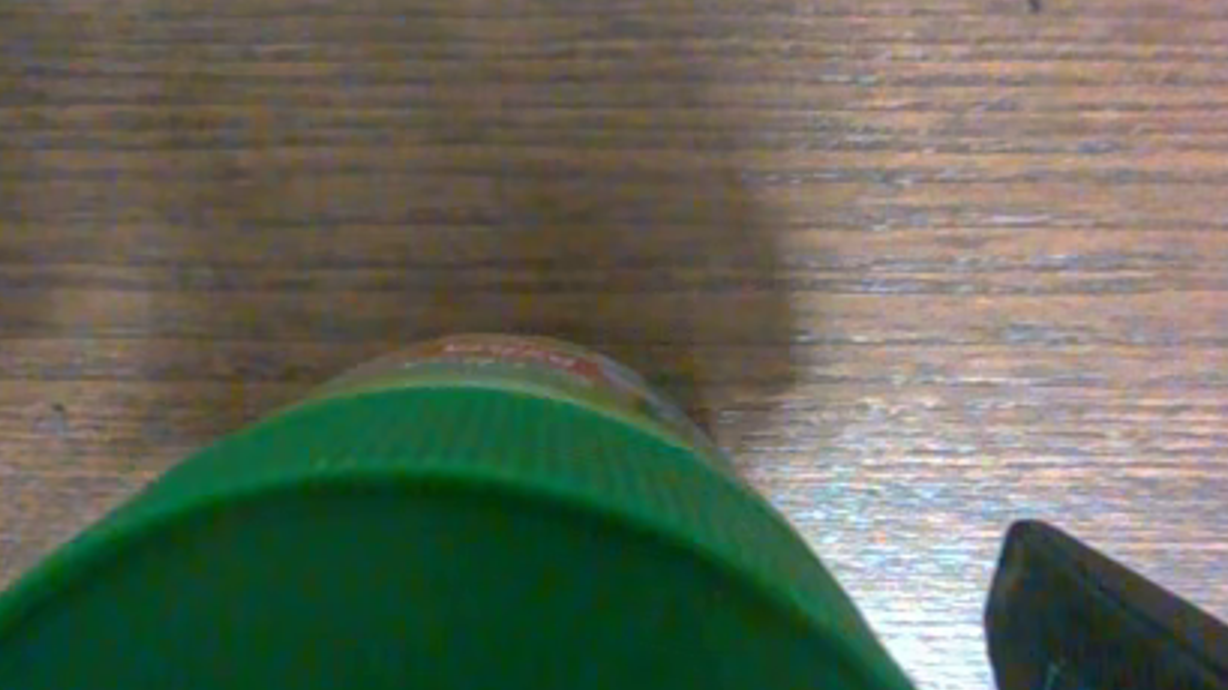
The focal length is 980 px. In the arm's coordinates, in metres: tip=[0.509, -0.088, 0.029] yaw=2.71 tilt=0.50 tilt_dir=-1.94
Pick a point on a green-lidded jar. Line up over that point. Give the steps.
Green-lidded jar: pixel (463, 565)
Going straight down, the gripper lands at: (502, 493)
Gap right in the picture ≈ 0.001 m
Gap up in the picture ≈ 0.014 m (measured parallel to the ground, though from here the point appears below the landing spot)
Picture right, in the arm's axes = (cos(yaw), sin(yaw)) = (cos(2.71), sin(2.71)) = (-0.908, 0.418)
Picture up, in the arm's axes = (-sin(yaw), cos(yaw)) = (-0.418, -0.908)
Move = gap right * picture right + gap up * picture up = 0.001 * (-0.908, 0.418) + 0.014 * (-0.418, -0.908) = (-0.007, -0.012) m
Goal = tip + move = (0.509, -0.088) + (-0.007, -0.012) = (0.502, -0.100) m
Length of the move = sqrt((-0.007)^2 + (-0.012)^2) = 0.014 m
Lined up to begin with (within 0.02 m)? 0.014 < 0.02, so yes
